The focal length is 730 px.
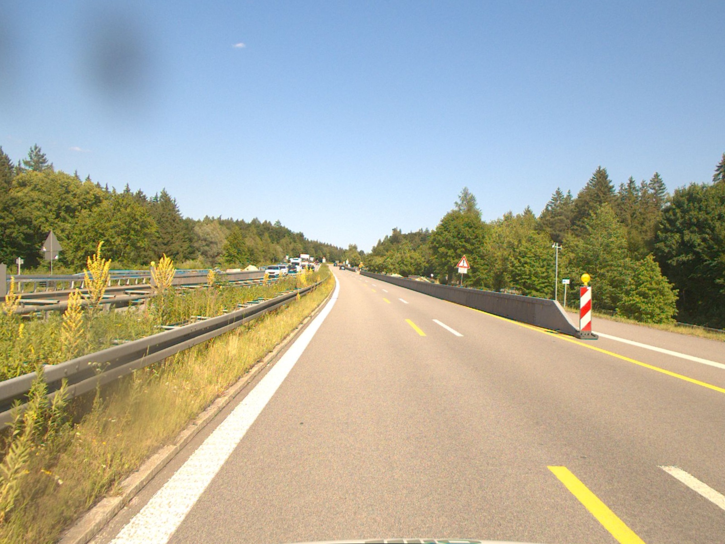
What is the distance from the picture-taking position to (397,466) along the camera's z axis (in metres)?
5.84

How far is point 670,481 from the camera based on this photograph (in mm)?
5335

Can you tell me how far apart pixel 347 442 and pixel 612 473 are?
232 cm

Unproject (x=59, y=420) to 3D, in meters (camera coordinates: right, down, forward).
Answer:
(-2.08, 0.97, 5.08)

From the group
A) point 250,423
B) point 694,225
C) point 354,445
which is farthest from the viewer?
point 694,225

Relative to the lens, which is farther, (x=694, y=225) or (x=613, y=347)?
(x=694, y=225)

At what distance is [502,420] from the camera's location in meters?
7.67

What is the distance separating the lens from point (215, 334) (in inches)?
433

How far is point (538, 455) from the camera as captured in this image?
6.15 metres

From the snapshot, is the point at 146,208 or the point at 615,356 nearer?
the point at 615,356

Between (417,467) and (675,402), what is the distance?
14.2 ft

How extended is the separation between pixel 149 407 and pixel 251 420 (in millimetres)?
1141

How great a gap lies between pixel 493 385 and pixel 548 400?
4.09 ft

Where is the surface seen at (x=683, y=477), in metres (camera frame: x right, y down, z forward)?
(2.39, 1.46, 5.38)

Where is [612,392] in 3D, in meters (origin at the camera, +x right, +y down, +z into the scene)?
(3.22, 1.48, 9.34)

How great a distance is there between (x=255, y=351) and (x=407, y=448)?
5753mm

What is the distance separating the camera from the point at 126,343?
740 centimetres

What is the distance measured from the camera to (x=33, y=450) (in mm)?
4937

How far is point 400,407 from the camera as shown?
326 inches

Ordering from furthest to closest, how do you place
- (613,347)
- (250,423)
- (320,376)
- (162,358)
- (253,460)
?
(613,347) > (320,376) > (162,358) > (250,423) > (253,460)

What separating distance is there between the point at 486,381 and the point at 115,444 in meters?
6.18

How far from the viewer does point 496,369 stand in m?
11.5

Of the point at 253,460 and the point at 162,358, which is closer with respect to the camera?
the point at 253,460
